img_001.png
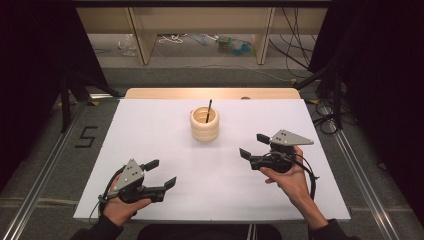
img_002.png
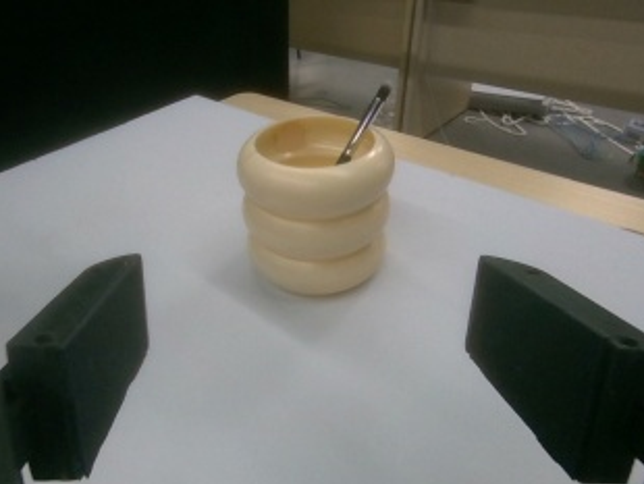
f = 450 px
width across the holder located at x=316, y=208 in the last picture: 9.5 cm.
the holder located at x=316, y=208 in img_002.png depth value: 27.0 cm.
